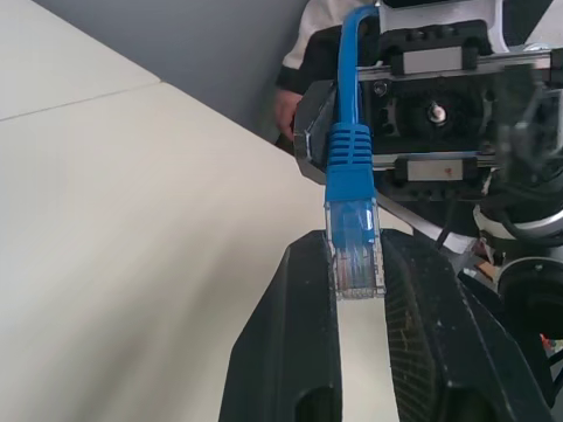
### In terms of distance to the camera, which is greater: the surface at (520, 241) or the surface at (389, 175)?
The surface at (520, 241)

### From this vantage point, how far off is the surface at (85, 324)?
Approx. 0.275 m

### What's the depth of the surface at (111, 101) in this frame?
Approx. 0.522 m

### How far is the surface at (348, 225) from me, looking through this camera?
Approx. 0.099 m

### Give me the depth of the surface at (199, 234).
Approx. 0.396 m

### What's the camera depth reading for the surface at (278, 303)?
Approx. 0.073 m

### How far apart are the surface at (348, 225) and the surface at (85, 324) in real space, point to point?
Approx. 0.226 m

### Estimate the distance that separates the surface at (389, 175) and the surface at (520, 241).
Approx. 0.197 m

